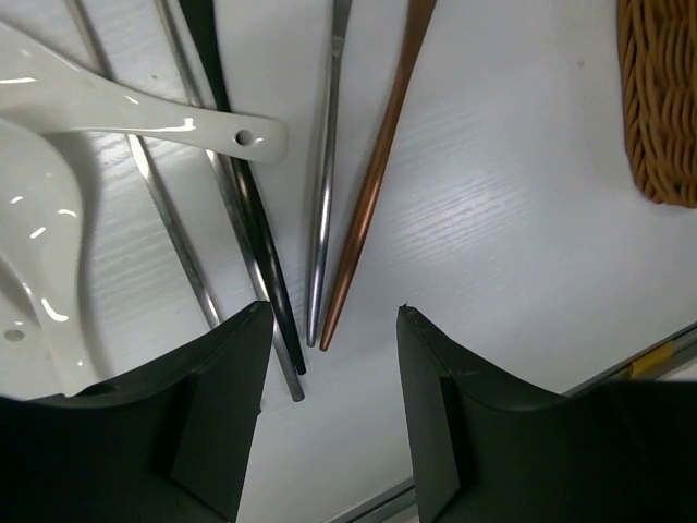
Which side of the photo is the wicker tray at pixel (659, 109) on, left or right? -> right
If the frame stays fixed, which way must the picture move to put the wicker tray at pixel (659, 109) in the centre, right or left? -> left
